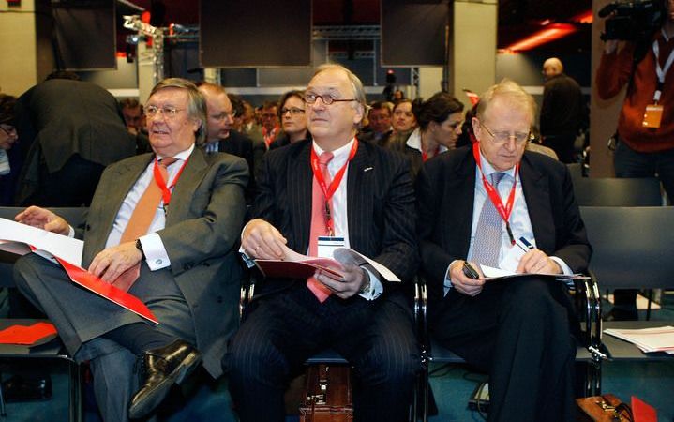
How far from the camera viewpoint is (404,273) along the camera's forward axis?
264cm

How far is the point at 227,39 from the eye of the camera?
326 inches

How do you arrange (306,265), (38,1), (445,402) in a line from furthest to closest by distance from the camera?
(38,1) → (445,402) → (306,265)

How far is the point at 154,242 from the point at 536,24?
17444 millimetres

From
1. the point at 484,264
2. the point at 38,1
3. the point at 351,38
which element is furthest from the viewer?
the point at 351,38

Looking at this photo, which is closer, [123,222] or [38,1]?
[123,222]

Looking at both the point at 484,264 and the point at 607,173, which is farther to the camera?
the point at 607,173

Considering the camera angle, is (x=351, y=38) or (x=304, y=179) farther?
(x=351, y=38)

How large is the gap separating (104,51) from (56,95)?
15.1 ft

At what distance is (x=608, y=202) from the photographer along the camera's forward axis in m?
4.18

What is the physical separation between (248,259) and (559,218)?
51.9 inches

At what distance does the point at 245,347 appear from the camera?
7.77ft

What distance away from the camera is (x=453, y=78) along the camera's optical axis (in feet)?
27.3

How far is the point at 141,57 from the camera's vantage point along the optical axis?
16.8 meters

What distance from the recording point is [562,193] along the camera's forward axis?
288 centimetres

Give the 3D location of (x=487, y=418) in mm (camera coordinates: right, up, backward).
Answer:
(525, -722, -2334)

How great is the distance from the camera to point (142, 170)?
10.3ft

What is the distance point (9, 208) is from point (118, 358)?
1.20m

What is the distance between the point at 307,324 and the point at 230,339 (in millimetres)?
358

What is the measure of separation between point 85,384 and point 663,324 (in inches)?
110

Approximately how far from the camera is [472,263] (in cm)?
256

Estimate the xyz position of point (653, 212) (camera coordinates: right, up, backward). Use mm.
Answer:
(1503, -7, -3184)

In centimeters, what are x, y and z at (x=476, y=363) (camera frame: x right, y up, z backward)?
(53, -58, -255)
